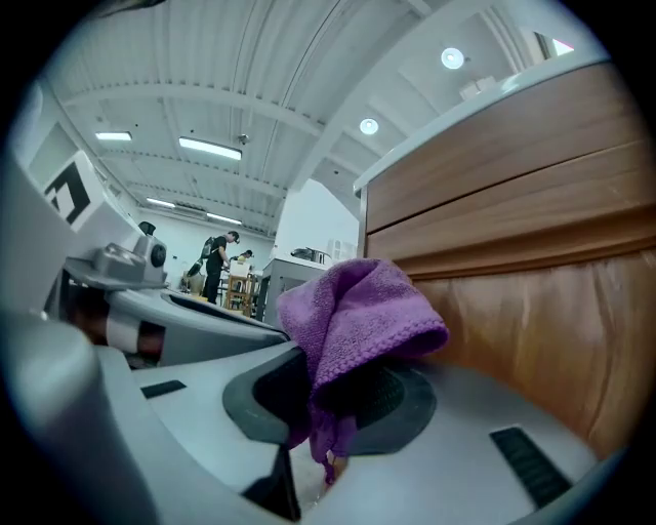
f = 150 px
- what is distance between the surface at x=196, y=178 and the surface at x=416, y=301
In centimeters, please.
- 495 centimeters
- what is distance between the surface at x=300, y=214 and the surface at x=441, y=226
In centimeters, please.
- 368 centimeters
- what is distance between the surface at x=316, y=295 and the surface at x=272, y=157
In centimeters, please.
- 334 centimeters
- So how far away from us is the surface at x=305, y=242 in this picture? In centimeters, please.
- 356 centimeters
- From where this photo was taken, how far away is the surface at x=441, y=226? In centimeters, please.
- 9 centimeters
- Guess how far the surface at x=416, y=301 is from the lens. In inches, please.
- 3 inches
